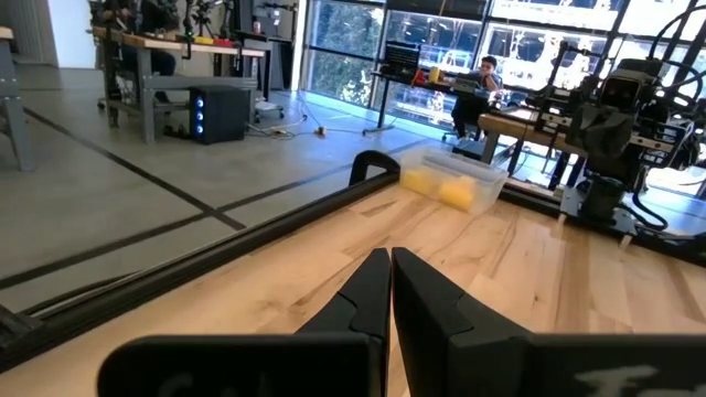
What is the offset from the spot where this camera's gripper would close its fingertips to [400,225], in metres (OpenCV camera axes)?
(0.058, 0.017, 0.440)

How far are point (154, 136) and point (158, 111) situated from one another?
319mm

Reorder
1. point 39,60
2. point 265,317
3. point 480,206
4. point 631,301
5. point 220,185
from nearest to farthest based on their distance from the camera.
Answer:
point 265,317 < point 631,301 < point 480,206 < point 220,185 < point 39,60

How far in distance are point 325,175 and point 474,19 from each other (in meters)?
2.77

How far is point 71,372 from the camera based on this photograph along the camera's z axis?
0.817 ft

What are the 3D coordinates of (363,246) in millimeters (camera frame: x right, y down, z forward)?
(9, 59, 475)

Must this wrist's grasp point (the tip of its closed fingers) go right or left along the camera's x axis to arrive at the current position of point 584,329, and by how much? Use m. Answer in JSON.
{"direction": "right", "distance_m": 0.241}

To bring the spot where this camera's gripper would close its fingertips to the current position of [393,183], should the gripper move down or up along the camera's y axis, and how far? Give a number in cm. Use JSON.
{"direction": "up", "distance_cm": 5.6}

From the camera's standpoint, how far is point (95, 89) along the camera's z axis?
4.30 meters

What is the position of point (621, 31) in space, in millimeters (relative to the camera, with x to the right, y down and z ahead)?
(2660, -1716, 3553)

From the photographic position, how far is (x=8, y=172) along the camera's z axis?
85.71 inches

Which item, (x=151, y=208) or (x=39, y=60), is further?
(x=39, y=60)

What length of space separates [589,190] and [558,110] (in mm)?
202

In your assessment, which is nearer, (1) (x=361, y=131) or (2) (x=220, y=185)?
(2) (x=220, y=185)

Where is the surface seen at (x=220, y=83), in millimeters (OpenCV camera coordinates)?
(-1289, -1123, 3359)

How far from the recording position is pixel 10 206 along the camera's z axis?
6.106 ft

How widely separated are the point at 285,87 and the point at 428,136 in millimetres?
2330

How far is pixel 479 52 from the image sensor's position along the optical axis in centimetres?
420.9

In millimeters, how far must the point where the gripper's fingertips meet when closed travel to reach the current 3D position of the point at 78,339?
292

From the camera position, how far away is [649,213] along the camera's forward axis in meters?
0.68

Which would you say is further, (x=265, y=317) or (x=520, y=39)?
(x=520, y=39)

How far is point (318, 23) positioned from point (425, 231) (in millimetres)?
5337

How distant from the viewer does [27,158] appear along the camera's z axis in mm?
2244

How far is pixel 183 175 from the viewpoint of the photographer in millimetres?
2561

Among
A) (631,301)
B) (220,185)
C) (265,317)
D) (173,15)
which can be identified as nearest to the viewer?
(265,317)

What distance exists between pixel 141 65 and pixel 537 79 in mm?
3907

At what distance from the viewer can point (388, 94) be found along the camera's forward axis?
15.928 ft
